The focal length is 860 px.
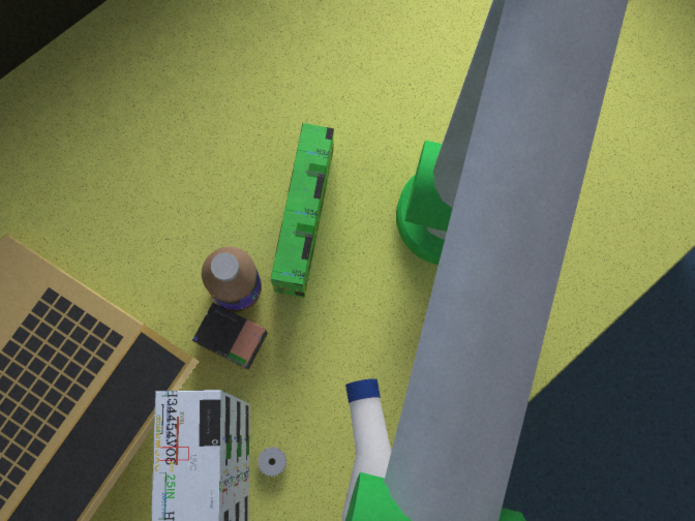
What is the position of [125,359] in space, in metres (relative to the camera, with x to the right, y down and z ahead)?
(-0.262, 0.116, 1.024)

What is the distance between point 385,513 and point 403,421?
0.182 feet

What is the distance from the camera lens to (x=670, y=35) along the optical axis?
116.1cm

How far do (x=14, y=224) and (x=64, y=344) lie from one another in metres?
0.169

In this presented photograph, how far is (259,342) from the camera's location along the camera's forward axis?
102.5cm

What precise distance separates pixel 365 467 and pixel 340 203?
1.401 ft

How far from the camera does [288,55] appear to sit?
3.742 ft

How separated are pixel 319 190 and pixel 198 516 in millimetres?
418

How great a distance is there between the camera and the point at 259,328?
1.021m

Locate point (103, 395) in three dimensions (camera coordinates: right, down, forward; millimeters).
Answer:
(-282, 156, 1006)

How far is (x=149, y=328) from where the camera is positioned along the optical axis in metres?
1.029

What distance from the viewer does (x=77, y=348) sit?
3.424 ft

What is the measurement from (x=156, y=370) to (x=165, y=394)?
18.5cm

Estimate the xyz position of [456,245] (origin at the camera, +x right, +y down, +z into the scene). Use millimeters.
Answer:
(65, -9, 514)

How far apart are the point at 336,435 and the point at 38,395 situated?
0.356m

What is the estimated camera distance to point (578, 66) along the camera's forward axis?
0.499 m

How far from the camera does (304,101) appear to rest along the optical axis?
112.8 centimetres

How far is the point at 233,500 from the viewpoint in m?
0.850
